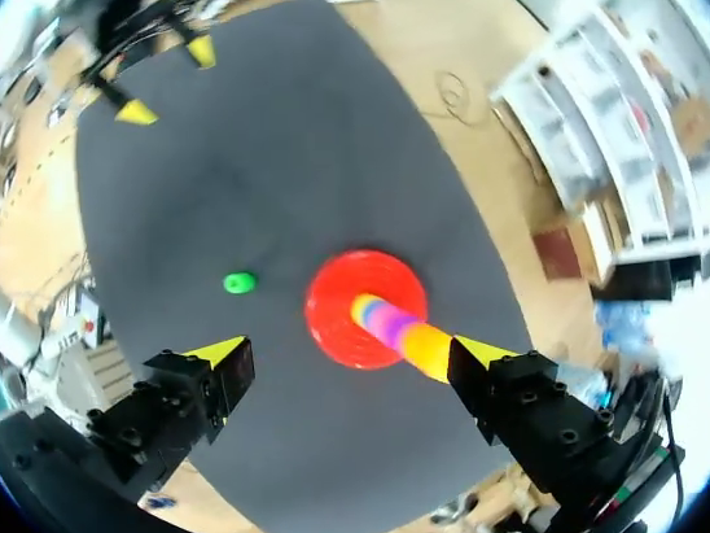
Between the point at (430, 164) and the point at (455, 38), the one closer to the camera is the point at (430, 164).
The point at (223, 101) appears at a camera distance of 14.8 inches.
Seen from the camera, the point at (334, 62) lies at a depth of 15.8 inches.
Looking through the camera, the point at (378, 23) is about 47.0 inches away.
